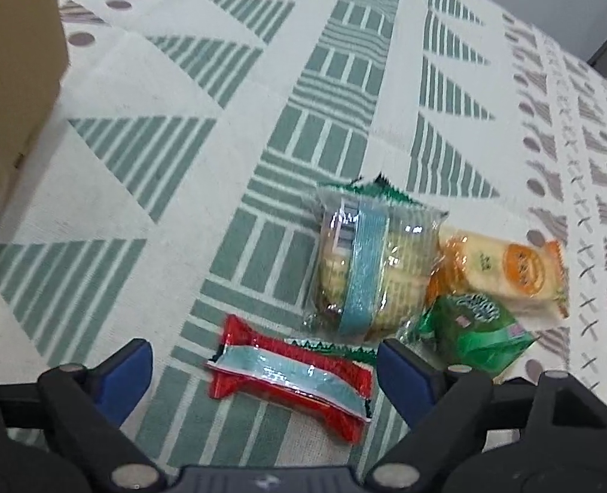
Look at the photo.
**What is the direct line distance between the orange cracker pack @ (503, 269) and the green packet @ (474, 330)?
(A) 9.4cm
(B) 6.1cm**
(B) 6.1cm

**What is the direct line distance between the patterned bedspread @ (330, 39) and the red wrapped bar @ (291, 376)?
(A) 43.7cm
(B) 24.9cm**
(B) 24.9cm

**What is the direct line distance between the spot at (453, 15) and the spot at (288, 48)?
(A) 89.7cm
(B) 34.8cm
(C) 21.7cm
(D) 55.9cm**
(C) 21.7cm

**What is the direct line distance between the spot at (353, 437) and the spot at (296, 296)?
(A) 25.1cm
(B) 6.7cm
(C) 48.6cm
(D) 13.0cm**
(B) 6.7cm

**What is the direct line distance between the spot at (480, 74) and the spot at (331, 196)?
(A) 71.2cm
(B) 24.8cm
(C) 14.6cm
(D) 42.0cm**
(B) 24.8cm

